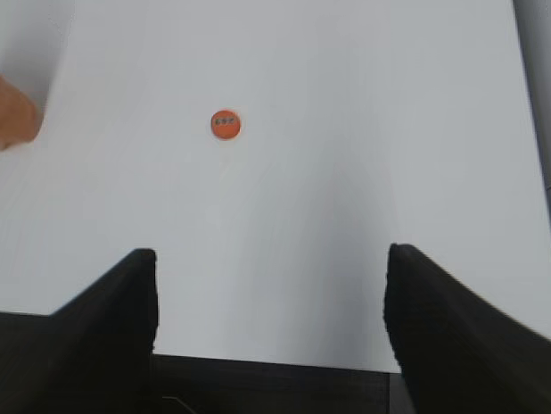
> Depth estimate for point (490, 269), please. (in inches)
16.4 inches.
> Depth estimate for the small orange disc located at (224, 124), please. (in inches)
17.4 inches.
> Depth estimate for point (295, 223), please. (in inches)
16.7 inches.
